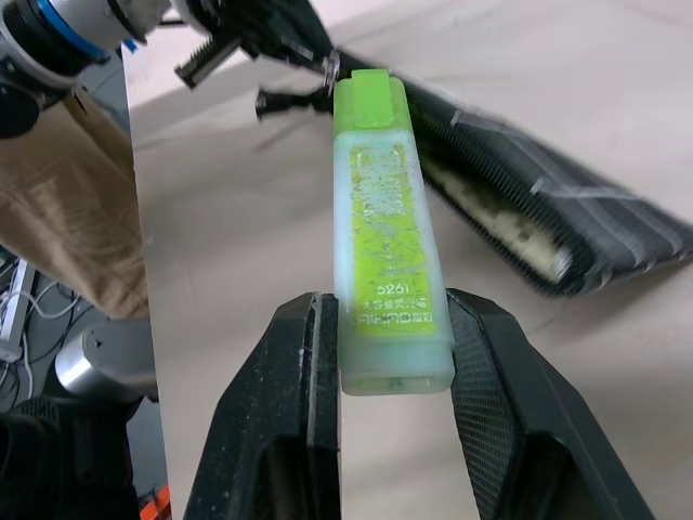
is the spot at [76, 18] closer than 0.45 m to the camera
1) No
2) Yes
2)
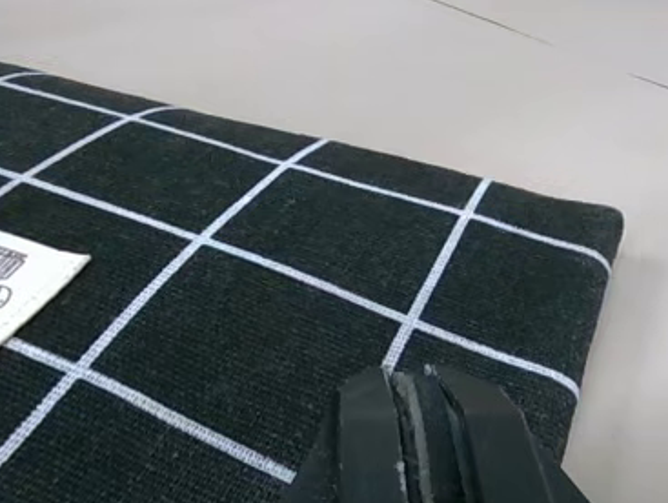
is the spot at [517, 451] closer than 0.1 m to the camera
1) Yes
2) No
1)
